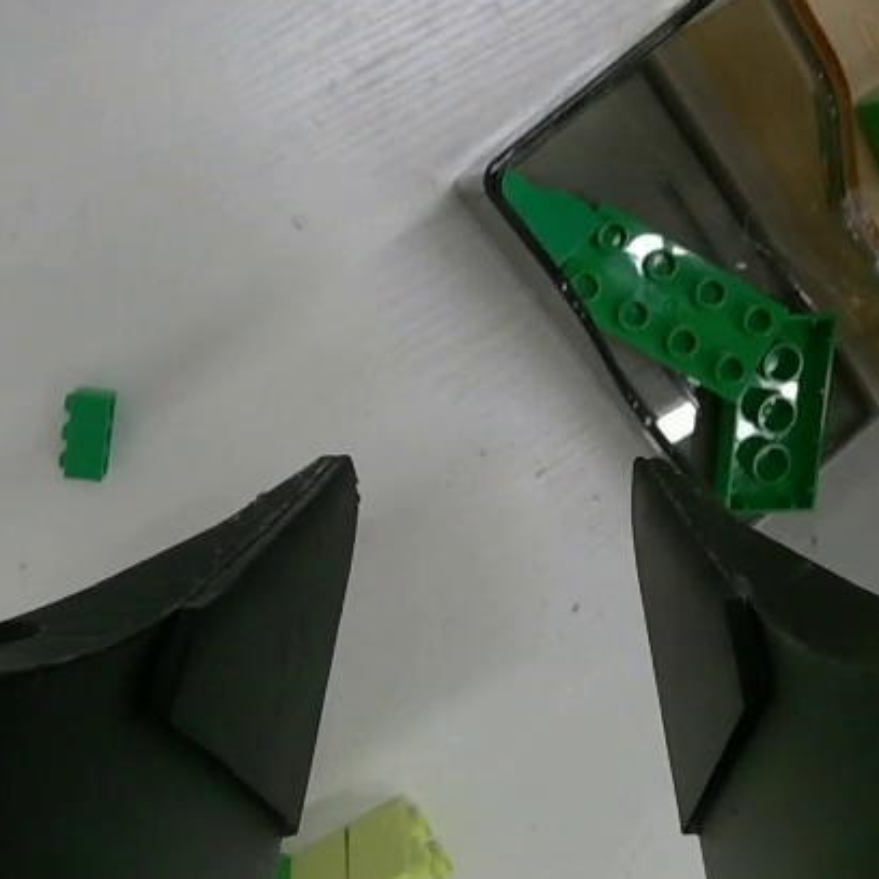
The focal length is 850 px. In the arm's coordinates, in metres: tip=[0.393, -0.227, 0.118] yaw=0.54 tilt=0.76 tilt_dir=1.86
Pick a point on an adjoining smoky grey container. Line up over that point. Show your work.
Adjoining smoky grey container: at (703, 134)
Going straight down, the gripper lands at: (420, 385)
Offset right in the picture ~ 0.087 m
Offset up in the picture ~ 0.073 m
Picture right, in the arm's axes = (cos(yaw), sin(yaw)) = (cos(0.54), sin(0.54)) = (0.858, 0.514)
Picture up, in the arm's axes = (-sin(yaw), cos(yaw)) = (-0.514, 0.858)
Move = offset right * picture right + offset up * picture up = 0.087 * (0.858, 0.514) + 0.073 * (-0.514, 0.858) = (0.037, 0.107) m
Target = tip + move = (0.393, -0.227) + (0.037, 0.107) = (0.430, -0.120) m
Distance to move = sqrt(0.037**2 + 0.107**2) = 0.113 m
Already lined up (within 0.02 m)? 0.113 >= 0.02, so no
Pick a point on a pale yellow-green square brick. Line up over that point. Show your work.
Pale yellow-green square brick: at (393, 849)
Going straight down, the gripper lands at: (420, 385)
Offset right in the picture ~ -0.014 m
Offset up in the picture ~ -0.140 m
Picture right, in the arm's axes = (cos(yaw), sin(yaw)) = (cos(0.54), sin(0.54)) = (0.858, 0.514)
Picture up, in the arm's axes = (-sin(yaw), cos(yaw)) = (-0.514, 0.858)
Move = offset right * picture right + offset up * picture up = -0.014 * (0.858, 0.514) + (-0.140) * (-0.514, 0.858) = (0.060, -0.127) m
Target = tip + move = (0.393, -0.227) + (0.060, -0.127) = (0.453, -0.354) m
Distance to move = sqrt(0.060**2 + (-0.127)**2) = 0.140 m
Already lined up (within 0.02 m)? 0.140 >= 0.02, so no
